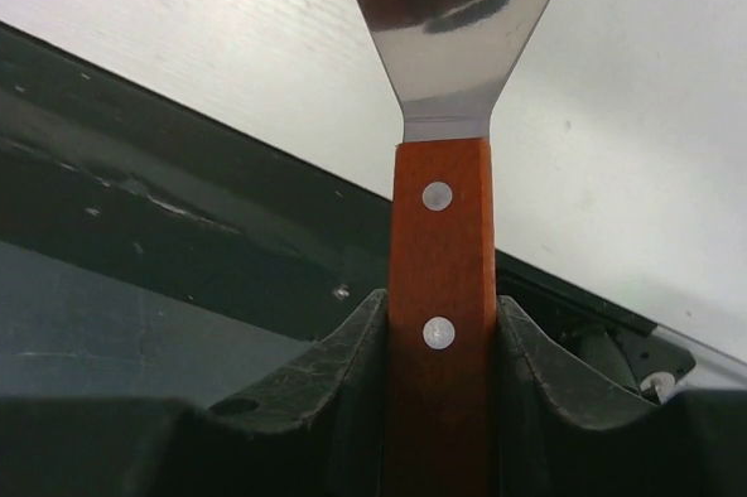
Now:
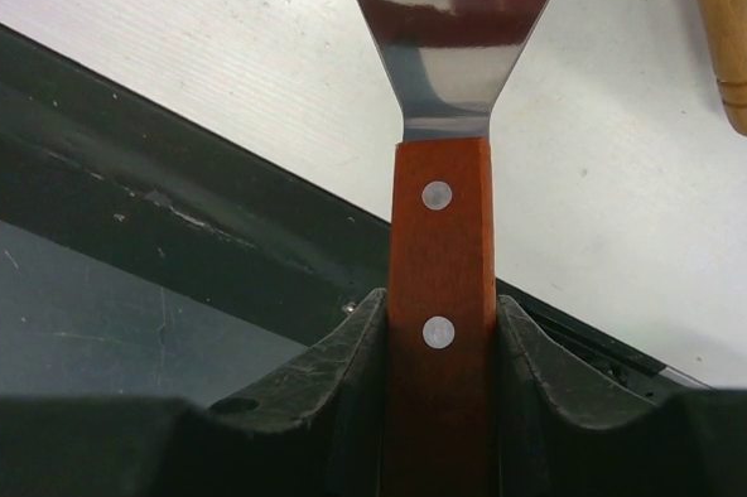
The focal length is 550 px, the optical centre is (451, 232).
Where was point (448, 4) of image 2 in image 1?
moved
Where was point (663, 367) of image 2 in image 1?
[654, 326]
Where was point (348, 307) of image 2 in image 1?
[340, 290]
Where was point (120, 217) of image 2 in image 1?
[93, 212]
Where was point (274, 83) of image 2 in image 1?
[255, 51]
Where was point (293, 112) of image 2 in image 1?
[276, 82]
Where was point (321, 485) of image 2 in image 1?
on the gripper
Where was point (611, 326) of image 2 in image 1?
[602, 286]
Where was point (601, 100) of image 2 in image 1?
[581, 48]
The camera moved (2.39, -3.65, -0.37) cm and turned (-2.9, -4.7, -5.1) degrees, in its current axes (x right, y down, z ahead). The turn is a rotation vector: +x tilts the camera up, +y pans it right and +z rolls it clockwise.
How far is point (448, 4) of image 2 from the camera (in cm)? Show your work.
Same point in image 1: it moved, so can't triangulate
Depth by eye ≈ 14.0 cm
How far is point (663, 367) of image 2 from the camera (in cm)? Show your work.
Same point in image 1: (654, 326)
Lens distortion: small
Corrected for the turn = (654, 326) rotated by (2.9, 4.7, 5.1) degrees = (697, 320)
Parallax in y = 320 - 367 = -47 px
Pixels from centre = 320 - 232 = 88 px
Depth = (focal length · move down - pixels from centre · move ahead) / parallax = (550 · (-3.65) - 88 · (-0.37)) / (-47) = (-2007.5 - (-32.56)) / (-47) = -1974.94 / (-47) = 42.0 cm
